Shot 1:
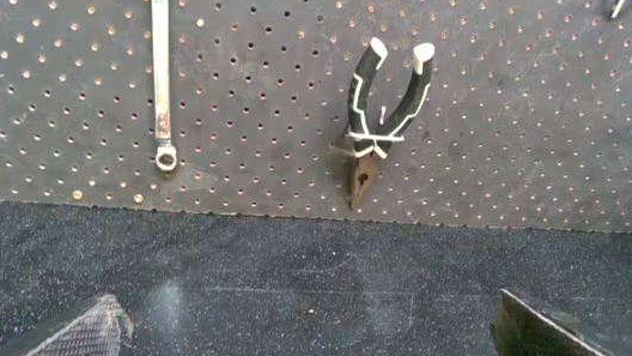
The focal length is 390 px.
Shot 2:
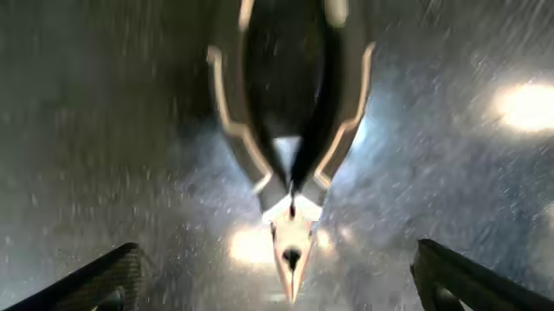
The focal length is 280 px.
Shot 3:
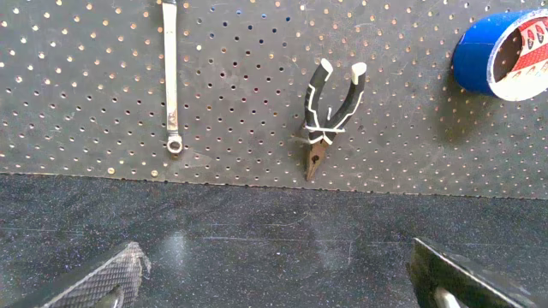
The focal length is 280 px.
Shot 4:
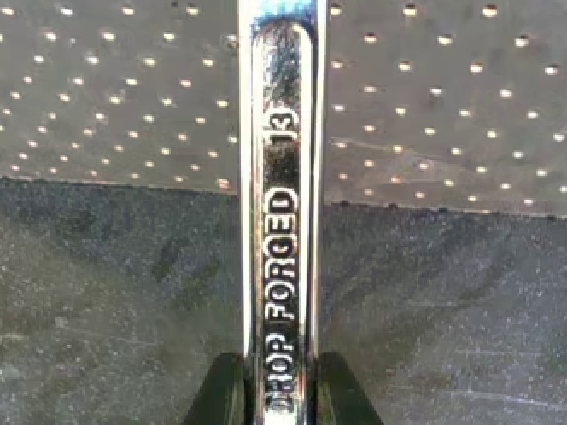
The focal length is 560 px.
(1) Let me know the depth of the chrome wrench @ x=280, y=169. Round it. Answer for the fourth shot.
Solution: 7 cm
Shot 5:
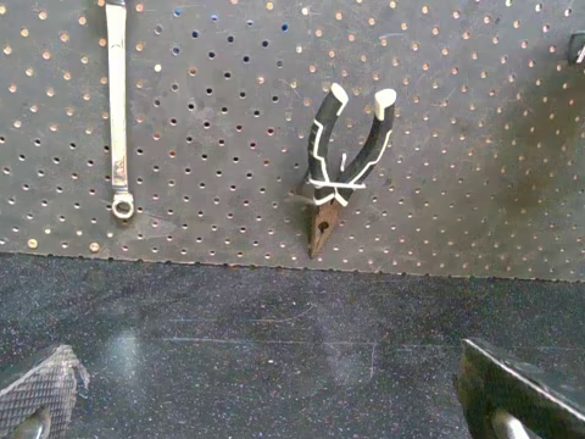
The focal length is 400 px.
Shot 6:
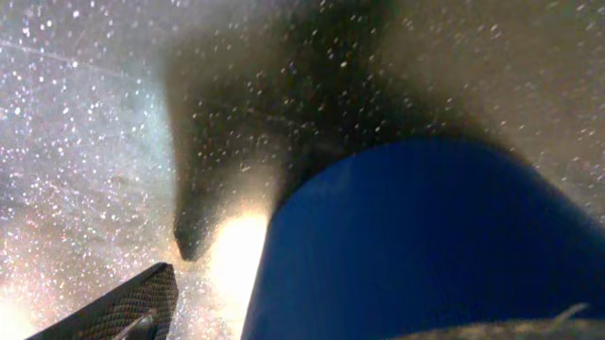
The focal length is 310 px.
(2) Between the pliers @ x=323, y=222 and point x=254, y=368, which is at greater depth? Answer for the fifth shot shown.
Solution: the pliers @ x=323, y=222
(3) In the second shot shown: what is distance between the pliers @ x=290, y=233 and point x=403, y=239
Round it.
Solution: 7 cm
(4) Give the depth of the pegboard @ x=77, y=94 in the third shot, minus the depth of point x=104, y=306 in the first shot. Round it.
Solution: 21 cm
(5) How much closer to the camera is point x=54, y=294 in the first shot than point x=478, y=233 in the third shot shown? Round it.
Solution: 9 cm
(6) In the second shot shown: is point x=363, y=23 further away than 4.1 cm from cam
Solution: yes
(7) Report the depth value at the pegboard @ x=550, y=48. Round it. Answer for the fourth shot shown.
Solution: 19 cm
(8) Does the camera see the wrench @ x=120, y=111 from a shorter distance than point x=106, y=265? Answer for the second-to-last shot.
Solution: yes
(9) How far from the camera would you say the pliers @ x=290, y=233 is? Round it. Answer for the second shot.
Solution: 13 cm
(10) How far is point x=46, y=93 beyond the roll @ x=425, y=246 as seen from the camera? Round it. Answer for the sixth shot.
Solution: 3 cm
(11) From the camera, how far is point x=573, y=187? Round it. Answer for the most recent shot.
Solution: 8 cm
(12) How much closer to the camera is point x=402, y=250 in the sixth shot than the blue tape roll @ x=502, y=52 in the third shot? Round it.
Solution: 25 cm
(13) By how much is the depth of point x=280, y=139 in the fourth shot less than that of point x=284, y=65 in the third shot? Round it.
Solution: 23 cm
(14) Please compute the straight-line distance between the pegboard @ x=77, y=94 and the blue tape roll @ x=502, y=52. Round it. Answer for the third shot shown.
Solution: 46 cm
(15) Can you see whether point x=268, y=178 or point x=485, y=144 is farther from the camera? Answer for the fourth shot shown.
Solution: point x=485, y=144
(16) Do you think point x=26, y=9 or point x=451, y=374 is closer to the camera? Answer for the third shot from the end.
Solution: point x=26, y=9
